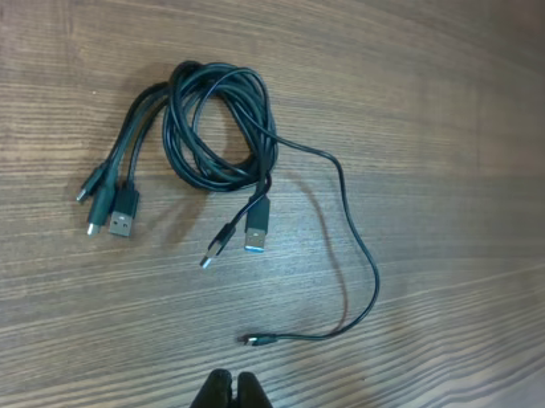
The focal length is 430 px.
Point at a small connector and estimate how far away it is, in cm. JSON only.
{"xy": [123, 212], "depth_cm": 25.5}
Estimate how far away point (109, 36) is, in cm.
26.1
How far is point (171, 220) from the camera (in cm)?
28.3
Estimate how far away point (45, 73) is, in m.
0.24
